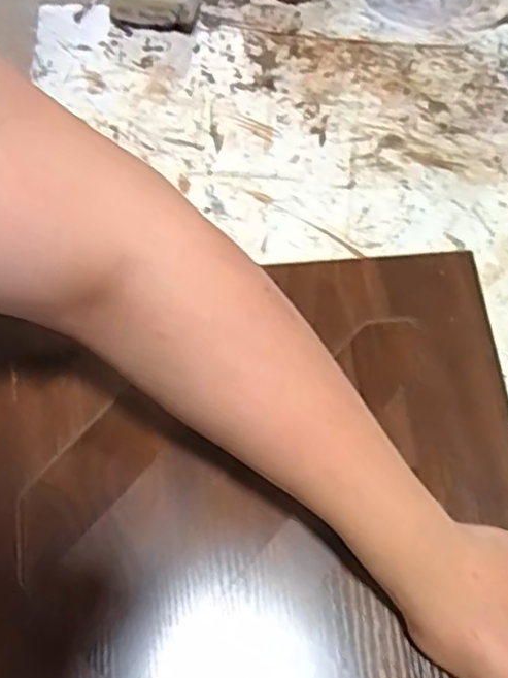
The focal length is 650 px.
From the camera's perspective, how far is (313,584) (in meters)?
0.333

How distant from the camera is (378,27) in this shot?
62.7 cm

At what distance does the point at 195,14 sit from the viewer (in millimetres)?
607

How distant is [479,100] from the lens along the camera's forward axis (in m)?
0.602

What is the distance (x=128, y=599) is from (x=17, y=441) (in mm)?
110

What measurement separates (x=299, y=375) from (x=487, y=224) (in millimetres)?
327

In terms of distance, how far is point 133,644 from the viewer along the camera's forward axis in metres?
0.310

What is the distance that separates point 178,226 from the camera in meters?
0.256

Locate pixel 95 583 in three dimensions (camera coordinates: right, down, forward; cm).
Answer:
(-8.5, 13.2, 32.2)

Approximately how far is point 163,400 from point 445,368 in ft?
0.644

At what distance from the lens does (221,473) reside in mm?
354

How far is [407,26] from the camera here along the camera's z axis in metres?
0.631

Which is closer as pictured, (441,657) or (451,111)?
(441,657)

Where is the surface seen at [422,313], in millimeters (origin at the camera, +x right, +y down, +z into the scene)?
(102, -10, 417)

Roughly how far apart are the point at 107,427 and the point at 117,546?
0.068 meters

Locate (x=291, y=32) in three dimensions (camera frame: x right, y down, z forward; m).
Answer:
(0.027, -0.249, 0.619)

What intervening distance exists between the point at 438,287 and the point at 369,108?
22.4 cm

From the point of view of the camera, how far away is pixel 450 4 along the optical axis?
2.117 feet

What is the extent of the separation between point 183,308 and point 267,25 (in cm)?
44.7
